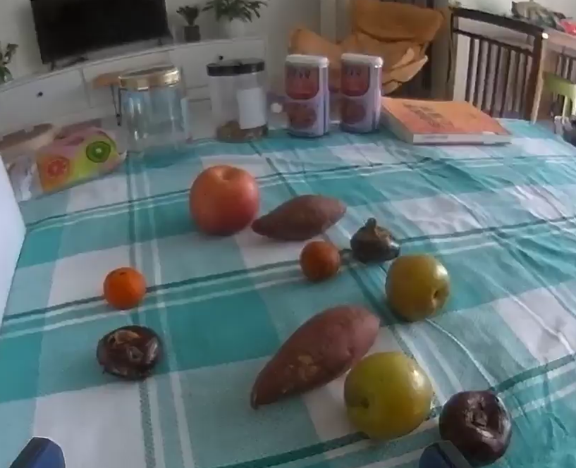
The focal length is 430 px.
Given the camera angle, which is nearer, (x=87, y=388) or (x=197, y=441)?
(x=197, y=441)

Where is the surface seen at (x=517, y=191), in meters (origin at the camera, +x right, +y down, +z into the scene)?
(0.300, -0.068, 0.515)

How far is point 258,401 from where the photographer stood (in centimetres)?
23.7

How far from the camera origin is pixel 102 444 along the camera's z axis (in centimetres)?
22.1

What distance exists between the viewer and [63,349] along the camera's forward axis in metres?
0.288

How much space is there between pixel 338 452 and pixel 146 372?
13.6 centimetres

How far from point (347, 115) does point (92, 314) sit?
0.491 meters

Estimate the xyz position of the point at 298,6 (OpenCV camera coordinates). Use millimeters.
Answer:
(114, -1617, 2783)

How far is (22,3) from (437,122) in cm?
280.8

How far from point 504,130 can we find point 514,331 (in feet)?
1.579

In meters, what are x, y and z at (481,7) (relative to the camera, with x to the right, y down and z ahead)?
(1.220, -1.463, 2.271)

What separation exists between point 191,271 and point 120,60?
8.453ft

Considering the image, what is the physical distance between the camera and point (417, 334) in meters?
0.303

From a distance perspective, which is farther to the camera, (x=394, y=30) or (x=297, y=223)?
(x=394, y=30)

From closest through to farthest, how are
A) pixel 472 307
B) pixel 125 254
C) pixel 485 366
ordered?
pixel 485 366 < pixel 472 307 < pixel 125 254

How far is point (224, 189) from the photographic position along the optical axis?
39.6cm

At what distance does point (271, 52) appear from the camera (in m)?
2.873

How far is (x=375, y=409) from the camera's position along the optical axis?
0.214 m

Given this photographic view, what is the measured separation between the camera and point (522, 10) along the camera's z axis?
200.3 cm

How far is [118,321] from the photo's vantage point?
0.315 m

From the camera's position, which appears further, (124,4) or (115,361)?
(124,4)

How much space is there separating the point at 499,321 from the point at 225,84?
473 millimetres

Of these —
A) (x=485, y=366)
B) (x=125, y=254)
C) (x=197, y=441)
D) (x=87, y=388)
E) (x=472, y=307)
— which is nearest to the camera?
(x=197, y=441)
